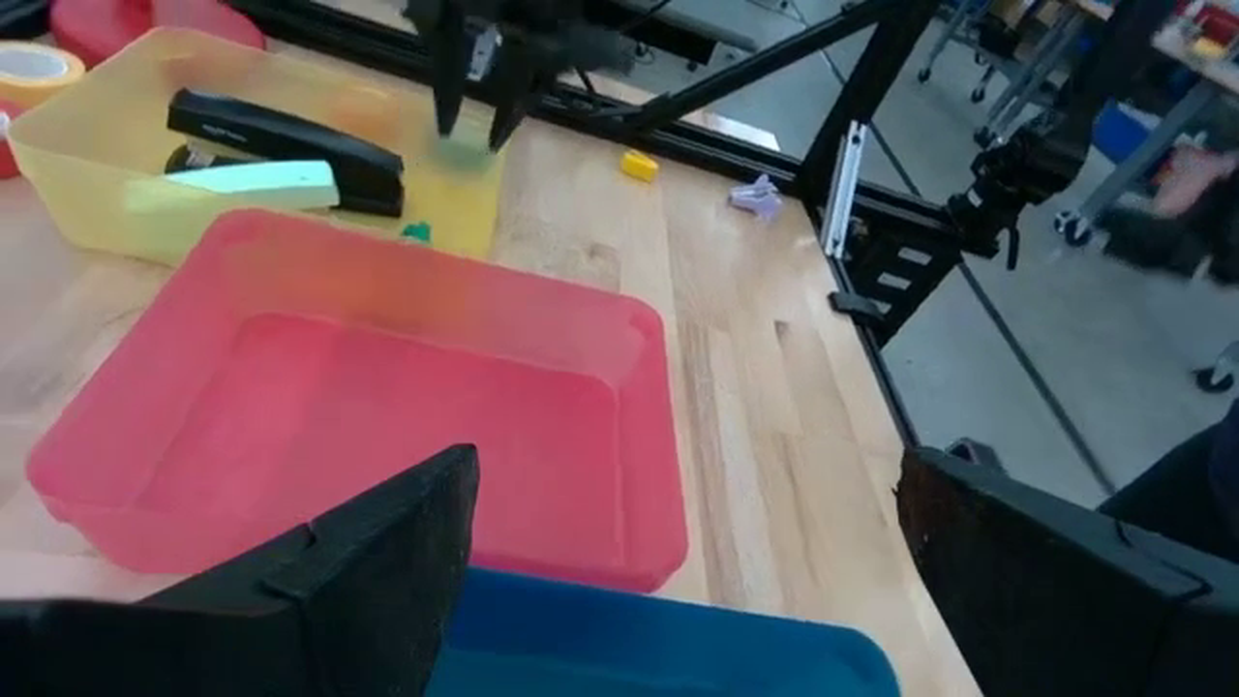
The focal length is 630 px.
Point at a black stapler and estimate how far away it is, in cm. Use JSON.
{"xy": [246, 128], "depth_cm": 41.6}
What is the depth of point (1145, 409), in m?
2.634
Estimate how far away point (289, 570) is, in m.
0.064
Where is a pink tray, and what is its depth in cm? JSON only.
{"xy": [333, 351], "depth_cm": 37.6}
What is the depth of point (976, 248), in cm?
82.0
